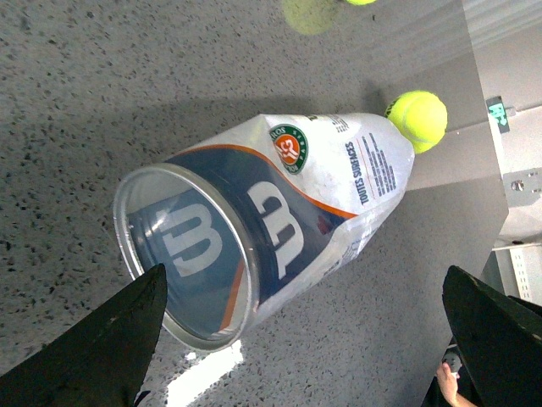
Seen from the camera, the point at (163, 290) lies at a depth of 10.0 cm.
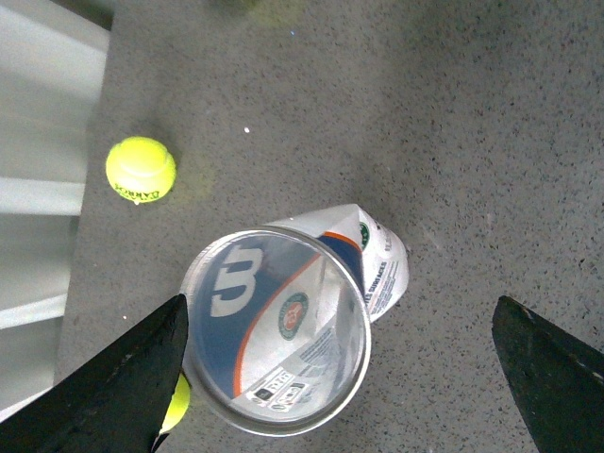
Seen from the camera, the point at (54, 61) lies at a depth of 43.0 cm.
